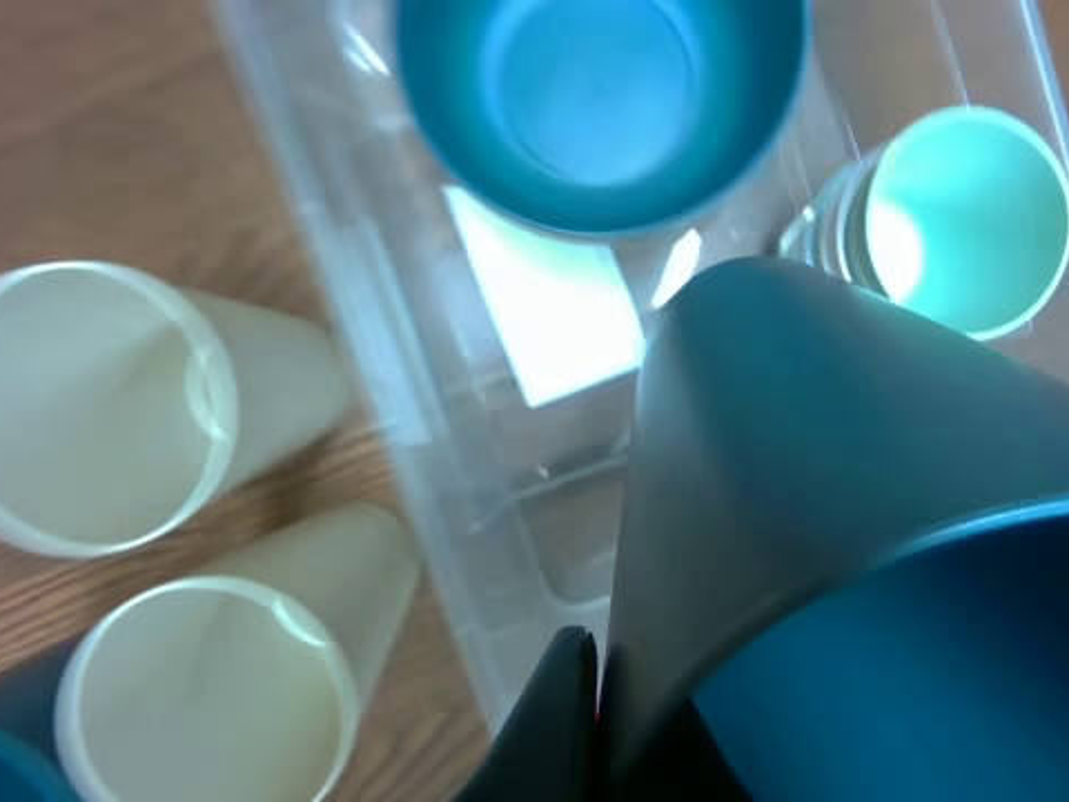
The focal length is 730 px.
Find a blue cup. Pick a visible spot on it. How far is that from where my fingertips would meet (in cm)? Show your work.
Where the fingertips would meet: at (606, 659), depth ≈ 9.5 cm
Blue cup: at (602, 108), depth ≈ 35.8 cm
Forward = object depth - fingertip depth = 35.8 - 9.5 = 26.3 cm
Right of the fingertips ≈ -0.5 cm
Down from the fingertips ≈ -18.0 cm
Total distance = √(forward² + right² + down²) = √(26.3² + (-0.5)² + (-18.0)²) = 31.9 cm
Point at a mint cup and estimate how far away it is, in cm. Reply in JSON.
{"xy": [969, 210], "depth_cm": 29.3}
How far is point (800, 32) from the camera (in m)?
0.30
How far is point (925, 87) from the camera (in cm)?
39.6
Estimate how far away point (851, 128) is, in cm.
39.5
